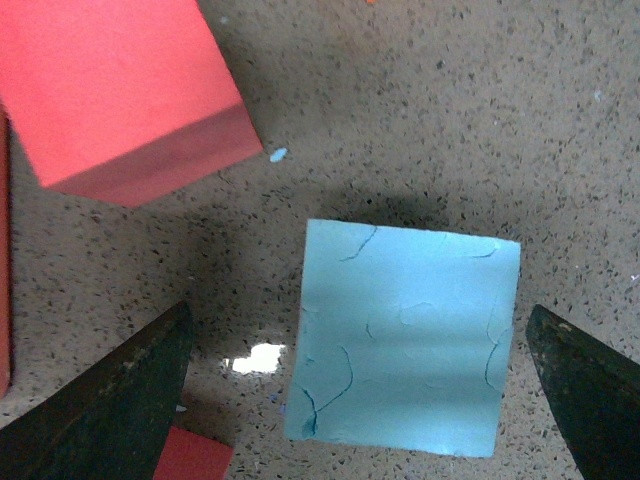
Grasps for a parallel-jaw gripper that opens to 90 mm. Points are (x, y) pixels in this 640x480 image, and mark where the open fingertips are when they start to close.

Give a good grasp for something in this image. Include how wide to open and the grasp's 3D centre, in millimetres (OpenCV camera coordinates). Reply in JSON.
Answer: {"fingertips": [[387, 451], [411, 193]], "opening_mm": 88, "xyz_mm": [27, 26, 135]}

